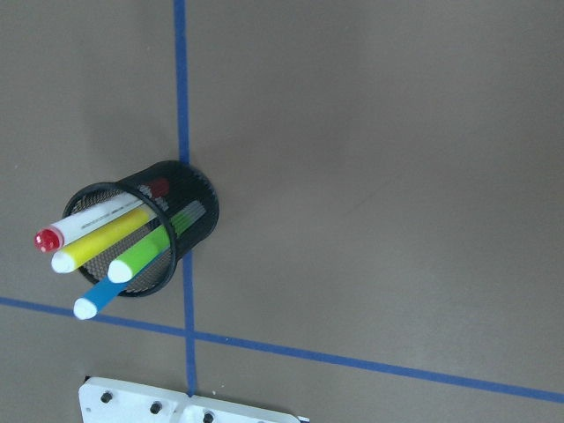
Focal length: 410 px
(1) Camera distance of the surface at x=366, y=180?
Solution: About 0.340 meters.
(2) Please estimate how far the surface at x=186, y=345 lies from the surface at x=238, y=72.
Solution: About 0.285 meters.
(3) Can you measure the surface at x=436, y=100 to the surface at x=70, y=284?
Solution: About 0.406 meters.
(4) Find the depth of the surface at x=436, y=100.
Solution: About 0.310 meters.
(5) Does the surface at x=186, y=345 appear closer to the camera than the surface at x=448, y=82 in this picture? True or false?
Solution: False.
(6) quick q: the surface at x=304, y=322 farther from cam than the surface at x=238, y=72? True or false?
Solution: True.
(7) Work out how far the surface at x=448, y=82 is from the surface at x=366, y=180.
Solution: About 0.096 meters.
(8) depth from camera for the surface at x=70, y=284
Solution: About 0.441 meters.
